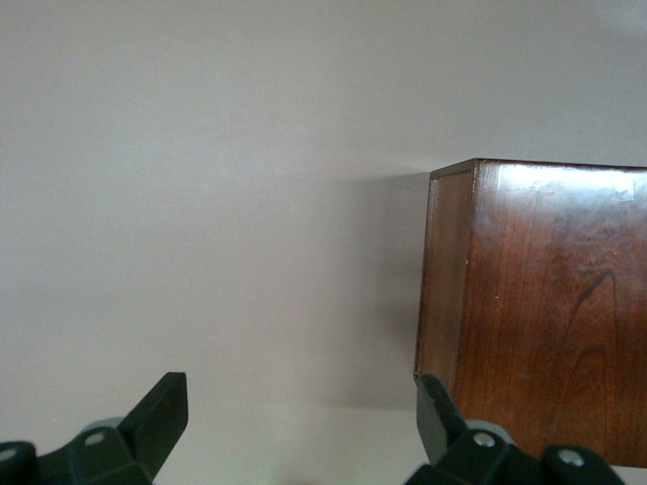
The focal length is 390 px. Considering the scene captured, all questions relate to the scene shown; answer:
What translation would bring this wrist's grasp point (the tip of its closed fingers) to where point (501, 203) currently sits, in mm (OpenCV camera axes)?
(201, -109, 260)

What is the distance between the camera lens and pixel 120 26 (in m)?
0.619

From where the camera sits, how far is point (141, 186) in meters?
0.647

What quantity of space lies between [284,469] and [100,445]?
0.688 meters

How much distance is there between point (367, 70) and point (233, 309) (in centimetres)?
44.9

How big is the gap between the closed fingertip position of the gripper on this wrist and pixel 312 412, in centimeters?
56.7

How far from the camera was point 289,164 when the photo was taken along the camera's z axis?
2.088 feet

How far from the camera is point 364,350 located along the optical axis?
66.8 centimetres

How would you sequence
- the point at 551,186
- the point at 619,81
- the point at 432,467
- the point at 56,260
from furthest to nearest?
the point at 56,260, the point at 619,81, the point at 551,186, the point at 432,467

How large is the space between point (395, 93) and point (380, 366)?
45.1 cm

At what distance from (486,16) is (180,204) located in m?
0.571

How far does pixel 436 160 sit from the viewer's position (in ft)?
2.063

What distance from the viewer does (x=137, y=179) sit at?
0.646 metres

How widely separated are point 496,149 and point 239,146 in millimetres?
415

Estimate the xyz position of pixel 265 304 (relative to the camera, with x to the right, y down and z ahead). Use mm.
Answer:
(-104, 98, 664)

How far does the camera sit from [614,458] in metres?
0.453

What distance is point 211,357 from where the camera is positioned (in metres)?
0.677

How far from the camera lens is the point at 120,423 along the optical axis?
115 millimetres

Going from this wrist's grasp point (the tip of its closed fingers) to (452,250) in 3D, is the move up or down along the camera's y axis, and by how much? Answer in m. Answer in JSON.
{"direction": "up", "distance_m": 0.058}

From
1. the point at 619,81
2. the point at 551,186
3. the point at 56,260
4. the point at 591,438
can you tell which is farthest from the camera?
the point at 56,260

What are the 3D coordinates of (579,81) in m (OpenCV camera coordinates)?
(0.397, -0.260, 0.609)

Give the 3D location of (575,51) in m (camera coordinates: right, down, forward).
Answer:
(0.388, -0.305, 0.605)

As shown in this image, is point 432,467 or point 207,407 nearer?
point 432,467

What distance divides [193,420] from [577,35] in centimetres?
89.6

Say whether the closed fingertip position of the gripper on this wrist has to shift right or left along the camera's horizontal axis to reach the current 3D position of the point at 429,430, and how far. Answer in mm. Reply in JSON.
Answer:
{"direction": "right", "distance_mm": 46}

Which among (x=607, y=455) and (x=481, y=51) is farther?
(x=481, y=51)
